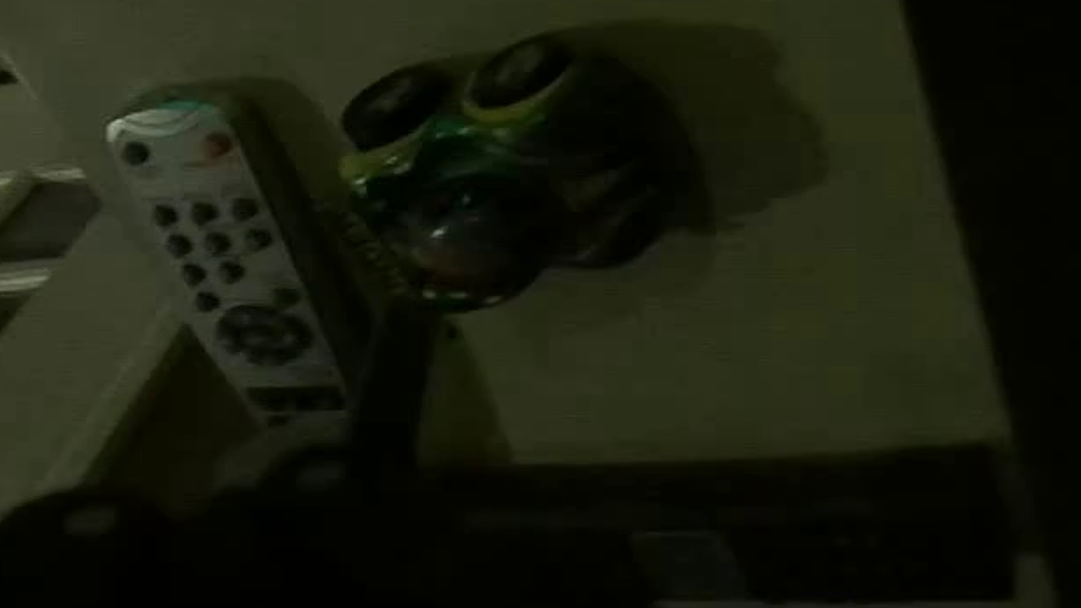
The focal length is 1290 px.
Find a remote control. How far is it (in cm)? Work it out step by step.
Position in the image: (218, 204)
Edges: (158, 93), (328, 411)
Size in the image = √((328 − 158)² + (411 − 93)²) = 361 px
Actual size ≈ 11.4 cm
Distance from the camera = focal length × actual size ÷ size in the image = 1290 × 11.4 ÷ 361 = 40.7 cm
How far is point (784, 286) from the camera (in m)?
0.354
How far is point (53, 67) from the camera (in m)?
0.375
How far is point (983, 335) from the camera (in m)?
0.346
